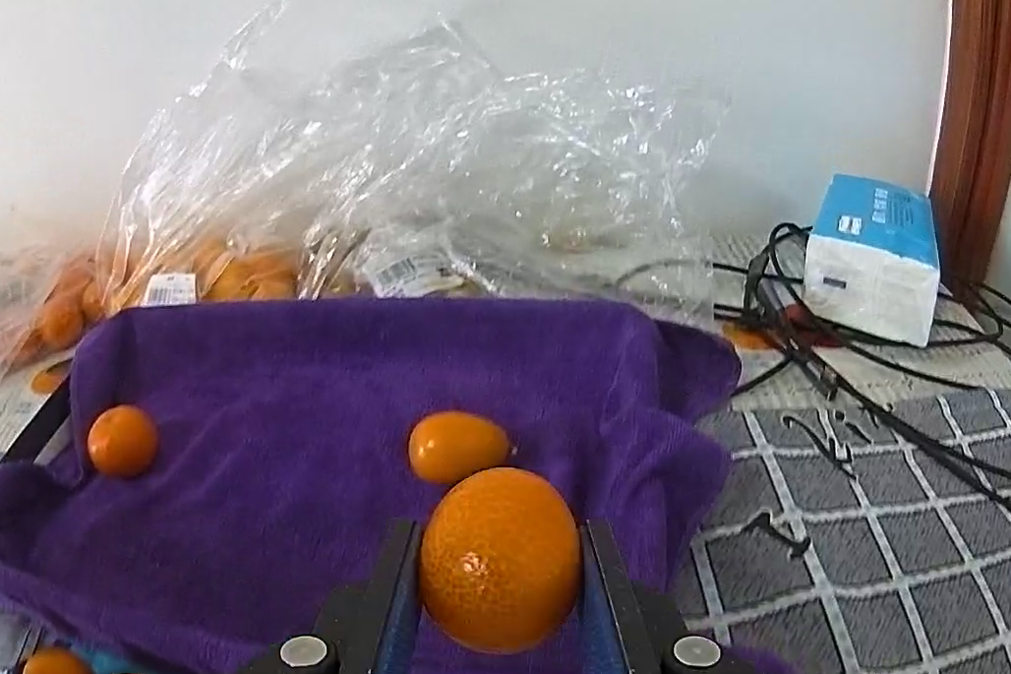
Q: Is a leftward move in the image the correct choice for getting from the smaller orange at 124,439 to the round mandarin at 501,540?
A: no
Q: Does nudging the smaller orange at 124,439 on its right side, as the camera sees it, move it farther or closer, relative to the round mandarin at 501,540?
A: farther
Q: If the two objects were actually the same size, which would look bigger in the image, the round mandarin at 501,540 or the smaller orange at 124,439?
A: the round mandarin
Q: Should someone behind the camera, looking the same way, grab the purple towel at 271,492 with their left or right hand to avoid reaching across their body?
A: left
